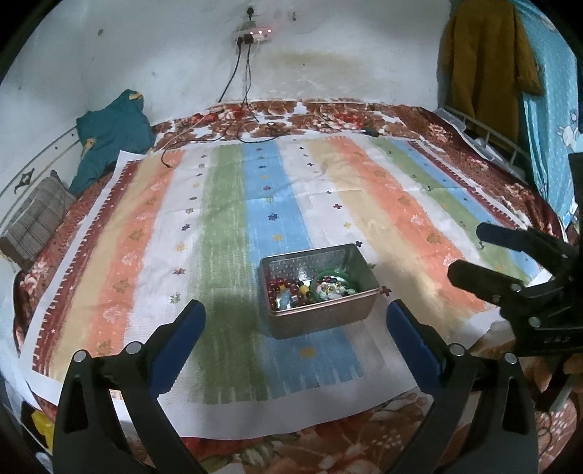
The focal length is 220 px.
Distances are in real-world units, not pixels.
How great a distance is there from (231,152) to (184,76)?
60.9 cm

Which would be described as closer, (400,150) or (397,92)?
(400,150)

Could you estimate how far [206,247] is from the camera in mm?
392

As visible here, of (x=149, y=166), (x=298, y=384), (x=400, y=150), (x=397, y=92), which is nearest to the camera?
(x=298, y=384)

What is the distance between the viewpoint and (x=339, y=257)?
335mm

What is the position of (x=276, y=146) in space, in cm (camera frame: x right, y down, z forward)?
(-6.6, -32.6, 72.9)

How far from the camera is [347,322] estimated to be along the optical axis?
11.34 inches

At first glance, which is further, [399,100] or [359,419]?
[399,100]

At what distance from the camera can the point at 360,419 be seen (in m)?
0.18

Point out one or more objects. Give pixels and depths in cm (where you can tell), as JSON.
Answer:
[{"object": "power strip", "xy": [254, 34]}, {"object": "teal garment", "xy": [110, 127]}, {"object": "striped mat", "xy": [219, 237], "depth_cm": 41.2}, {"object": "metal tin", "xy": [321, 321], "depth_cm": 26.8}, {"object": "bed", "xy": [328, 113], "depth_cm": 93.7}, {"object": "checked pillow", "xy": [32, 219]}]

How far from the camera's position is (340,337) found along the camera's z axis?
276 mm

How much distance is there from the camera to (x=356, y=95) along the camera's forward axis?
1013mm

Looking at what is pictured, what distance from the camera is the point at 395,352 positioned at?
245 millimetres

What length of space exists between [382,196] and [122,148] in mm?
965

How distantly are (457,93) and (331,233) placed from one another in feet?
4.14

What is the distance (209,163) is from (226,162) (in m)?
0.06

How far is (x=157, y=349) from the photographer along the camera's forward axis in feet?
0.21

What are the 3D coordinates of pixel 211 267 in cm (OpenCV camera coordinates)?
(-14.3, 4.5, 35.9)
